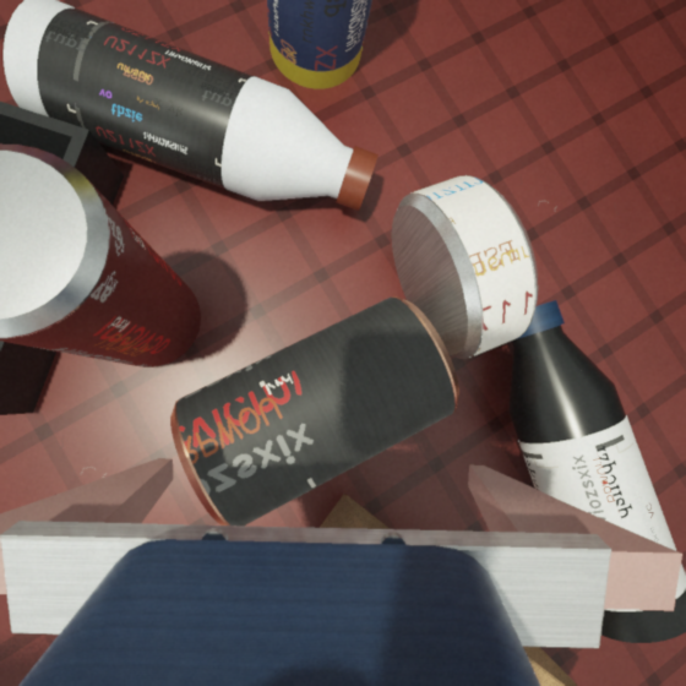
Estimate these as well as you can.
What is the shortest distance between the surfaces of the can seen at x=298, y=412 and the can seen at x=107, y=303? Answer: 0.023 m
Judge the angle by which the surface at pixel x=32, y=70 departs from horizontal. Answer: 38 degrees
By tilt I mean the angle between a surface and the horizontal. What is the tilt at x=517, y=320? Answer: 53 degrees
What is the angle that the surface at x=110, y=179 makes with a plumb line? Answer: 0 degrees
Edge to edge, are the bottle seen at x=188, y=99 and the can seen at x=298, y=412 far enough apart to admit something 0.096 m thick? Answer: No
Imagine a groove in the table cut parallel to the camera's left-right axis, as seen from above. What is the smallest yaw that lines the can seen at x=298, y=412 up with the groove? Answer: 27 degrees
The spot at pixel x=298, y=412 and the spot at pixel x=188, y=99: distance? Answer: 0.151 m
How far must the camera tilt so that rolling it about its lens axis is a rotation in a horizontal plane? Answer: 9 degrees
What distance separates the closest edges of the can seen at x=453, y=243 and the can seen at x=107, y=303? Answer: 0.110 m
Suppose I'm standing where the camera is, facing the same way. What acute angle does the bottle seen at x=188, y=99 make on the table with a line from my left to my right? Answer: 18 degrees
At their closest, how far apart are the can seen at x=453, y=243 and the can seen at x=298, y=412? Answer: 0.010 m
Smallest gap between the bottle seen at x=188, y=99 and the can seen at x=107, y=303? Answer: 0.049 m
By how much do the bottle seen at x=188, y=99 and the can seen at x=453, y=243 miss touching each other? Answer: 0.018 m
